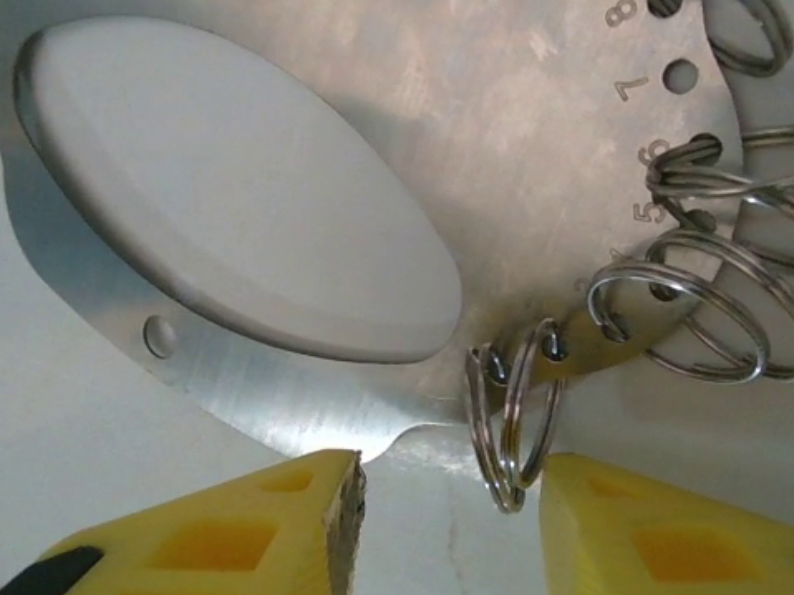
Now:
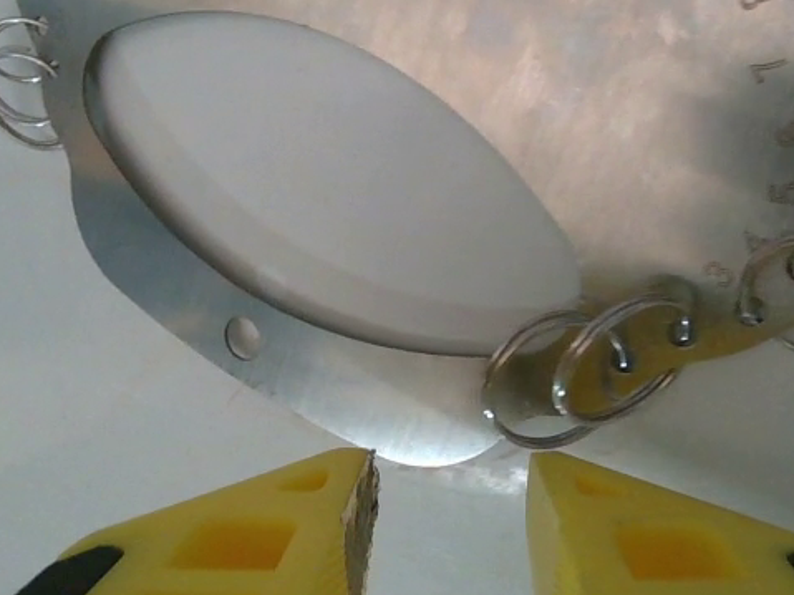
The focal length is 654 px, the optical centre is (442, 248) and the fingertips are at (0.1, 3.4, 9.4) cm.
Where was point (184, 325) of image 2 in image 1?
[105, 322]
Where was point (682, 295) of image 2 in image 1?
[557, 311]
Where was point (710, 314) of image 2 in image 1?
[581, 329]
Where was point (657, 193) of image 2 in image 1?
[530, 207]
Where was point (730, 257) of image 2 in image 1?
[597, 273]
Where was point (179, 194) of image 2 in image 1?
[102, 194]
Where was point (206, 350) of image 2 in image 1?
[125, 347]
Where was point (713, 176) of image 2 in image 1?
[582, 192]
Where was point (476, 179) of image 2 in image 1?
[370, 191]
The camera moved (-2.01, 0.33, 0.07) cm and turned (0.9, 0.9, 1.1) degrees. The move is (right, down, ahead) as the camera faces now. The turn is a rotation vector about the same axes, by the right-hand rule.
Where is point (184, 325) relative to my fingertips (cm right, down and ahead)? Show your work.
Match in image 1: (105, 322)
Lens distortion: small
With the camera's turn undone = (105, 322) rotated by (-0.9, -0.9, -1.1) degrees = (93, 340)
Parallax in x = 93 - 184 = -91 px
Pixels from centre = 93 - 442 = -349 px
Depth = (focal length * move right - pixels from centre * move ahead) / parallax = (654 * (-2.01) - (-349) * 0.07) / (-91) = (-1314.54 - (-24.43)) / (-91) = -1290.11 / (-91) = 14.2 cm
Right of the camera = (x - centre x) * depth / focal length = (184 - 442) * 14.2 / 654 = -5.6 cm
Down from the camera = (y - centre y) * depth / focal length = (325 - 248) * 14.2 / 654 = 1.7 cm
Offset = (right, down, depth) - fingertips = (-5.6, 1.7, 14.2) - (0.1, 3.4, 9.4) = (-5.7, -1.7, 4.8) cm
Between the fingers? no
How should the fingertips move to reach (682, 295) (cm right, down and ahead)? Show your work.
Match in image 1: (557, 311)
Lens distortion: small
With the camera's turn undone = (557, 311) rotated by (-0.9, -0.9, -1.1) degrees = (548, 319)
Parallax in x = 548 - 682 = -134 px
Pixels from centre = 548 - 442 = 106 px
Depth = (focal length * move right - pixels from centre * move ahead) / parallax = (654 * (-2.01) - 106 * 0.07) / (-134) = (-1314.54 - 7.42) / (-134) = -1321.96 / (-134) = 9.9 cm
Right of the camera = (x - centre x) * depth / focal length = (682 - 442) * 9.9 / 654 = 3.6 cm
Down from the camera = (y - centre y) * depth / focal length = (295 - 248) * 9.9 / 654 = 0.7 cm
Offset = (right, down, depth) - fingertips = (3.6, 0.7, 9.9) - (0.1, 3.4, 9.4) = (3.5, -2.7, 0.5) cm
Between the fingers? no
